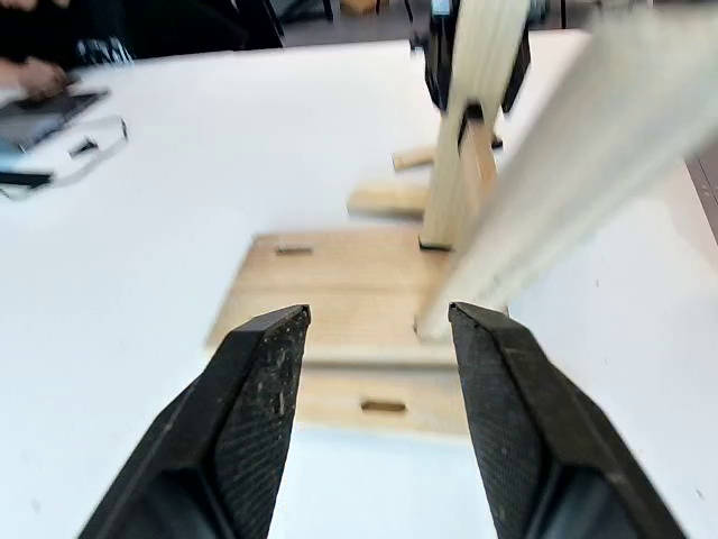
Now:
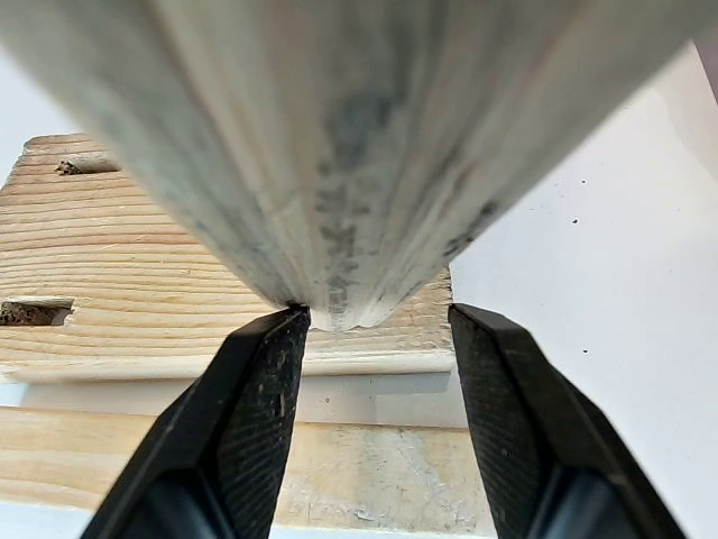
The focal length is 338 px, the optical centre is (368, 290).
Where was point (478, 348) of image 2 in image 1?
on the gripper
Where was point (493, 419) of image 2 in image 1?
on the gripper
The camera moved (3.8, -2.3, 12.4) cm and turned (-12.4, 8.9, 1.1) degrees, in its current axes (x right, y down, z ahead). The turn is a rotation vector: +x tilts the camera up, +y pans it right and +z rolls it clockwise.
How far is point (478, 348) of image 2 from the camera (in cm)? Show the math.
Match in image 1: it moves with the camera, so can't triangulate
Depth by eye ≈ 7.8 cm
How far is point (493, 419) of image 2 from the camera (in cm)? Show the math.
Match in image 1: it moves with the camera, so can't triangulate
Depth by eye ≈ 7.0 cm
